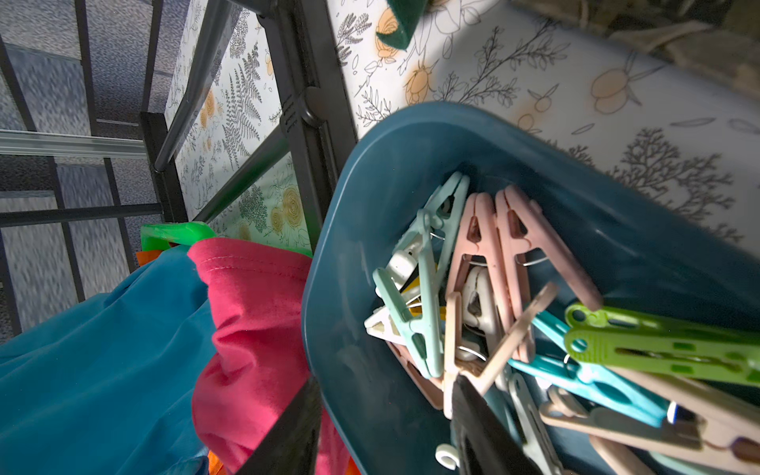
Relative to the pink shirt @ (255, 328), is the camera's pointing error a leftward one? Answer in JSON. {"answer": "no"}
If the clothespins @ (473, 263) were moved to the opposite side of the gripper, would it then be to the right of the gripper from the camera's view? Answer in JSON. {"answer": "no"}
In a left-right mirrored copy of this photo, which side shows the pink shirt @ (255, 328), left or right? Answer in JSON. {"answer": "right"}
